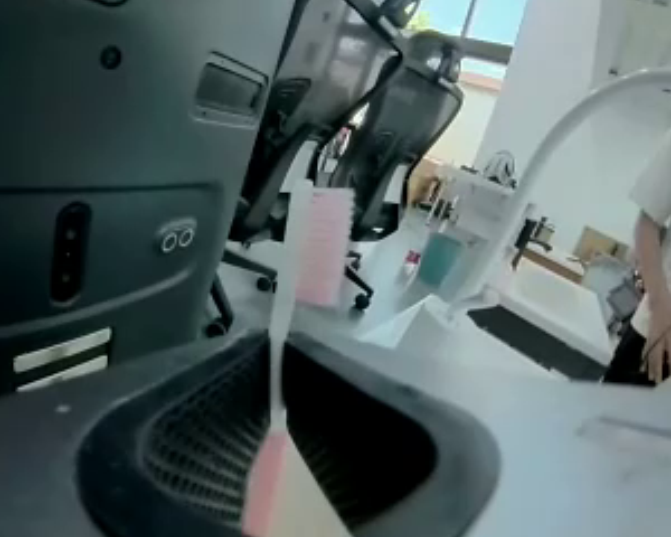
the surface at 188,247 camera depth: 0.351 m
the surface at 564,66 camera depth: 3.481 m
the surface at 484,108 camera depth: 4.377 m
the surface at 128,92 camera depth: 0.182 m
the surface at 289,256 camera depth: 0.102 m
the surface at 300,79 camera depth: 0.705 m
